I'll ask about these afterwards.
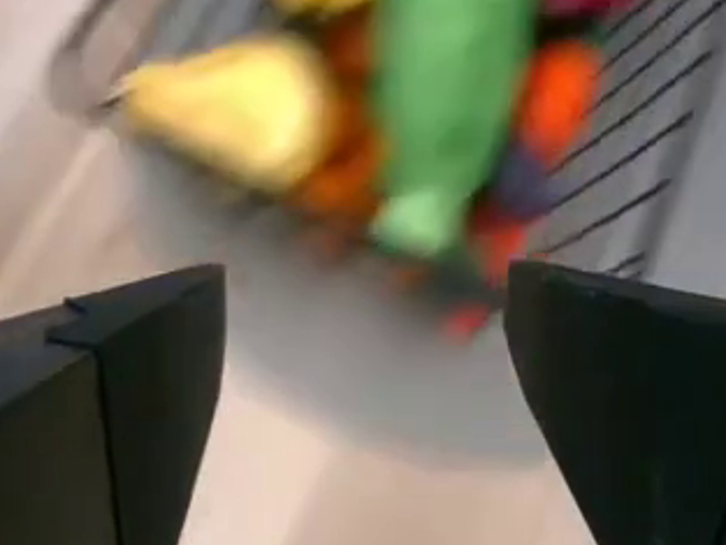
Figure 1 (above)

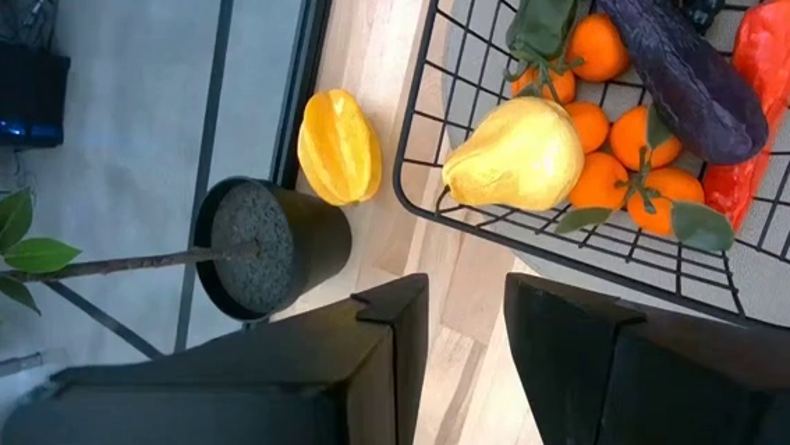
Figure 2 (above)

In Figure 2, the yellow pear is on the right.
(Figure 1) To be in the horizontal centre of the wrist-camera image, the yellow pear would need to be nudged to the right.
